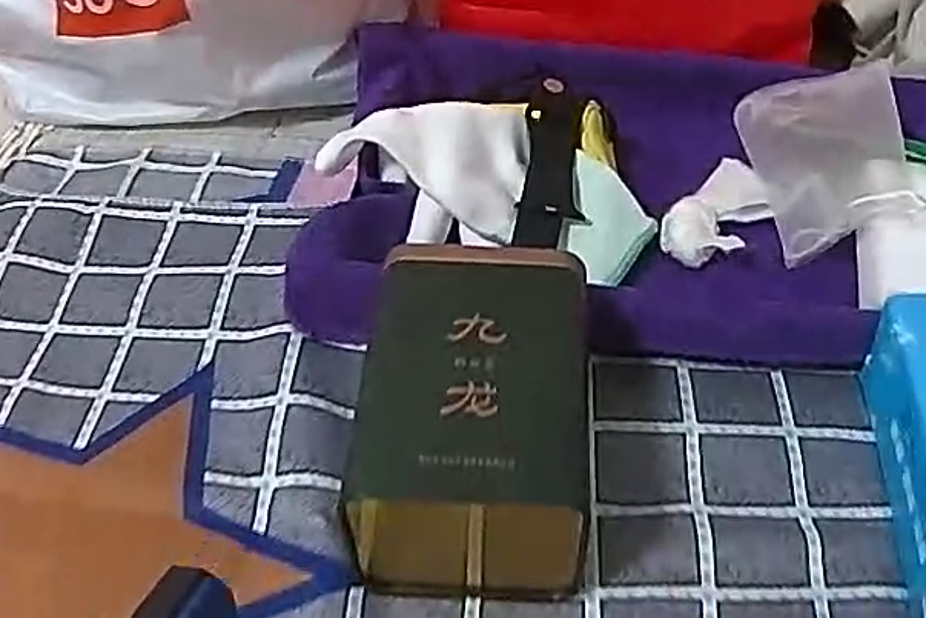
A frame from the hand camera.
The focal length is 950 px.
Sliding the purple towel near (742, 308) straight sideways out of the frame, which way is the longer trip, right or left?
Left.
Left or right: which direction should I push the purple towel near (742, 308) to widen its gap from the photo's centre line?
Right.
